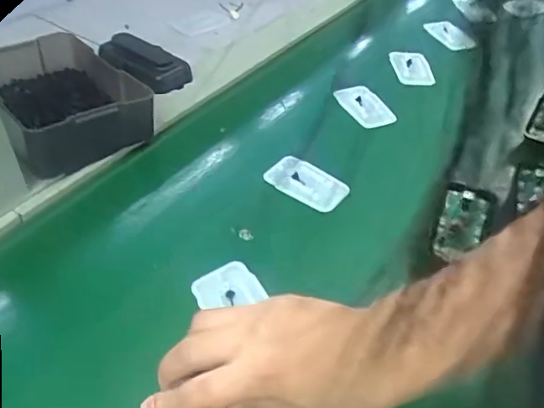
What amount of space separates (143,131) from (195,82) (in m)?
0.11

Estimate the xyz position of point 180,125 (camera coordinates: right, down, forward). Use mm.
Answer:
(-86, -74, 485)

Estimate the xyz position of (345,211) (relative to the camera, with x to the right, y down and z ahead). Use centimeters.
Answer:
(6.2, 0.6, 43.5)

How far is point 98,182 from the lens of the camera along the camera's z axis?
1.394 feet

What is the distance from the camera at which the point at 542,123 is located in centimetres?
50.2

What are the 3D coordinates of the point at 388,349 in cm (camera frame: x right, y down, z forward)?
(5.8, 7.3, 25.7)

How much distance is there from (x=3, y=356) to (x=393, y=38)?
0.58 meters

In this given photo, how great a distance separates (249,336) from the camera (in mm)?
264

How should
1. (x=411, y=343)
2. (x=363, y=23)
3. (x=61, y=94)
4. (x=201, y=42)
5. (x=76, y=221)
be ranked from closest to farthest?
(x=411, y=343) → (x=76, y=221) → (x=61, y=94) → (x=201, y=42) → (x=363, y=23)

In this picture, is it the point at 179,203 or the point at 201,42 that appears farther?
the point at 201,42

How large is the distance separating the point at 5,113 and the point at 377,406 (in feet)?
1.12

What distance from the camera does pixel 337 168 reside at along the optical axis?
455mm

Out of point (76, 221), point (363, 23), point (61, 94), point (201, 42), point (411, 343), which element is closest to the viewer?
point (411, 343)

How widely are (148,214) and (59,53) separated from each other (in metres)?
0.22

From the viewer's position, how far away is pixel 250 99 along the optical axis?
21.08 inches

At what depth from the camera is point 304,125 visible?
0.50 meters

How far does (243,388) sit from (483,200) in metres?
0.25

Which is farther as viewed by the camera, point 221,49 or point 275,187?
point 221,49

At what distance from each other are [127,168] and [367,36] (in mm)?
376

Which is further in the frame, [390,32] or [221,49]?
[390,32]

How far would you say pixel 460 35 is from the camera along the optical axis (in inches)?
25.11

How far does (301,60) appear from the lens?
1.972ft

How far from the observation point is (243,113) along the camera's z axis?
52.5 cm
